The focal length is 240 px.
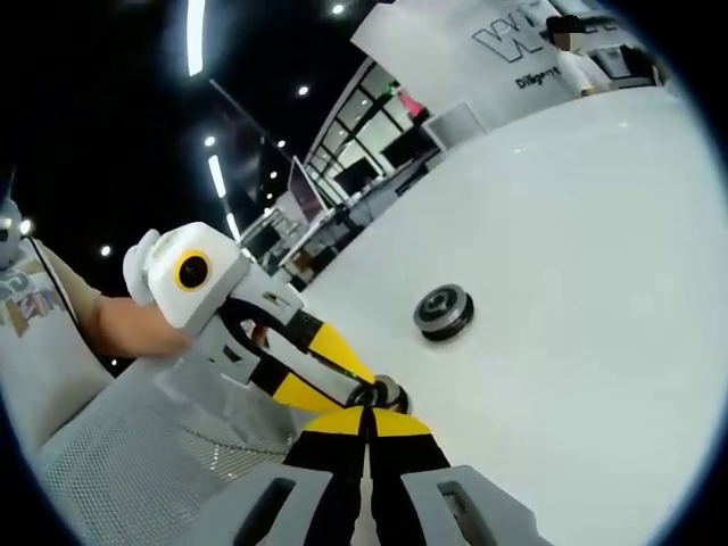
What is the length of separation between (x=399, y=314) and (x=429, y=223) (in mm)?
208

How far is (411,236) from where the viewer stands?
1.265 ft

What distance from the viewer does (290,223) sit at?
426.7 cm

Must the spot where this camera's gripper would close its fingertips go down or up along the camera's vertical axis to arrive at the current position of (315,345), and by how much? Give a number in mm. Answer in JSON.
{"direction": "up", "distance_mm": 26}

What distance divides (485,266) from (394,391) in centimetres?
13.0

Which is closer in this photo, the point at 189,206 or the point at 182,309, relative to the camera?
the point at 182,309

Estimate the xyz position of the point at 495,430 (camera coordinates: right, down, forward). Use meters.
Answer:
(0.060, 0.066, 0.086)

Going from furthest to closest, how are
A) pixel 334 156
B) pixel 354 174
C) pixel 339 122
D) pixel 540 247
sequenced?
pixel 334 156
pixel 339 122
pixel 354 174
pixel 540 247

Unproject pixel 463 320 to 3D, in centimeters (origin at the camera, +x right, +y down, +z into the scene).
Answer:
(6.4, 2.0, 14.9)

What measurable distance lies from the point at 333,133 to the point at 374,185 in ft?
6.473

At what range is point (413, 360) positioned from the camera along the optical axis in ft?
0.545

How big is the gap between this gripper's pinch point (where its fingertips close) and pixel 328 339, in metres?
0.048

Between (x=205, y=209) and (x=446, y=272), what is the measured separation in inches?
158.08

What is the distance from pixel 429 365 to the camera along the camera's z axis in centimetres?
15.1

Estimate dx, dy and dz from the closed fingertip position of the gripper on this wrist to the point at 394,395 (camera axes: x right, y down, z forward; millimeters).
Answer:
(12, 0, 4)

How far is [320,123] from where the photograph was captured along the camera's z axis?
3153 mm

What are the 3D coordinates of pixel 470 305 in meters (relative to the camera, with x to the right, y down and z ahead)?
(0.071, 0.011, 0.153)

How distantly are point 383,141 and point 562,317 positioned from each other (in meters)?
3.690

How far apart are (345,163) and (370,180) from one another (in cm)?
167.4

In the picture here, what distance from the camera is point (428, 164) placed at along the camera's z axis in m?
1.906

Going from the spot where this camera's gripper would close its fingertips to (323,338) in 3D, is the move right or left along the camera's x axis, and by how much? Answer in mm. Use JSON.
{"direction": "left", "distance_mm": 31}

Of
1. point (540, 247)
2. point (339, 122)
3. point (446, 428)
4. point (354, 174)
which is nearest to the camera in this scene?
point (446, 428)

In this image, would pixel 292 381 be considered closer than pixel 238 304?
Yes

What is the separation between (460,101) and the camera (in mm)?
1195

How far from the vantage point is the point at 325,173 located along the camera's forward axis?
164.27 inches

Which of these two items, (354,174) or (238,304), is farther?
(354,174)

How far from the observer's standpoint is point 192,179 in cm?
222.5
